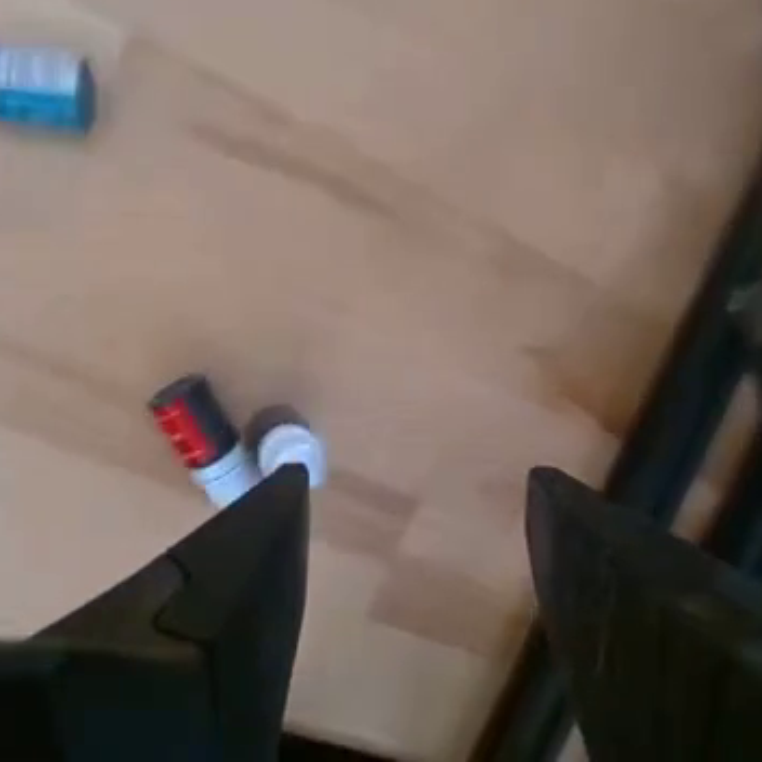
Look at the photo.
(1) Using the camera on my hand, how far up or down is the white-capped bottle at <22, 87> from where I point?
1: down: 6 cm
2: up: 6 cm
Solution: 2: up: 6 cm
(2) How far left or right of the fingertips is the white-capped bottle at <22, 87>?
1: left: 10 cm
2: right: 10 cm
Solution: 1: left: 10 cm
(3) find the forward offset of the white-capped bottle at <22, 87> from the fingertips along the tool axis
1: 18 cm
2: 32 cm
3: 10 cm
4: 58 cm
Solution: 3: 10 cm
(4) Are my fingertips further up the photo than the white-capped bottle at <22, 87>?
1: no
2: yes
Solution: 1: no
